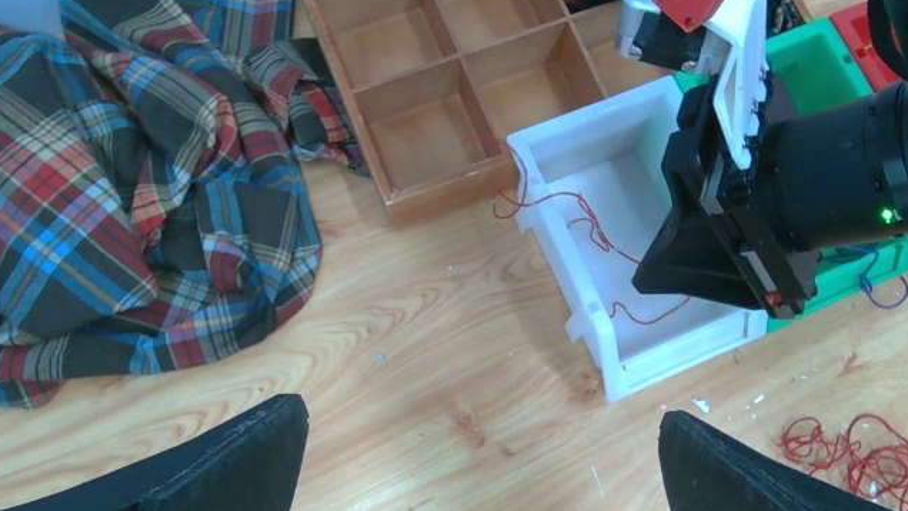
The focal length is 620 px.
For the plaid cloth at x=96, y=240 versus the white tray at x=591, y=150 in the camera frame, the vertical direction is down.
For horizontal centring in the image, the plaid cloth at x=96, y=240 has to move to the right.
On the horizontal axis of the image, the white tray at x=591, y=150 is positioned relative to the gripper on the right.
